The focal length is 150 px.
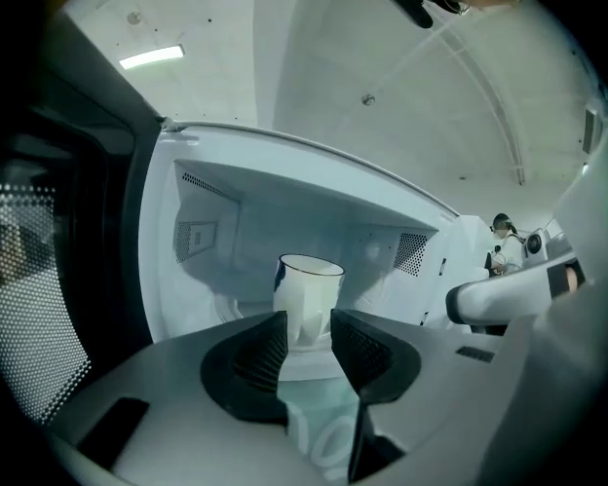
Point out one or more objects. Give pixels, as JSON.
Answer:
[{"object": "cup", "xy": [308, 286]}]

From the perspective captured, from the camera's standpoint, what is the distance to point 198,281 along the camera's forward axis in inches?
7.76

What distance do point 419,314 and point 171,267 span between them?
320 mm

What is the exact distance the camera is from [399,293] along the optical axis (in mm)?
186

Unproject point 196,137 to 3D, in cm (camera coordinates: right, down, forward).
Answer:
(-8.1, -7.8, 8.1)

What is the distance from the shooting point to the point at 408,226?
17.7 centimetres

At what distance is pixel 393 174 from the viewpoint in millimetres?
111

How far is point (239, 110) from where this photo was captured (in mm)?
2645

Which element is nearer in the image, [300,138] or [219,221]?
[300,138]

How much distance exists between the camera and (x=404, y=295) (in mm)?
176

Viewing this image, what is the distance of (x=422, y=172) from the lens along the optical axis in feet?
10.788

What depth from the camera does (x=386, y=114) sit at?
1986 millimetres

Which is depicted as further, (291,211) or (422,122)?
(422,122)

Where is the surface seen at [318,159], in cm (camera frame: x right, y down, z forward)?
(1.0, -6.3, 10.0)

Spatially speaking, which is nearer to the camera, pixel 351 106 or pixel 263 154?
pixel 263 154

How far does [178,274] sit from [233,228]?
180 millimetres

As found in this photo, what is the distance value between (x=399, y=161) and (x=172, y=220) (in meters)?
4.662

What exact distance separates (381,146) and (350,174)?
4.079 m
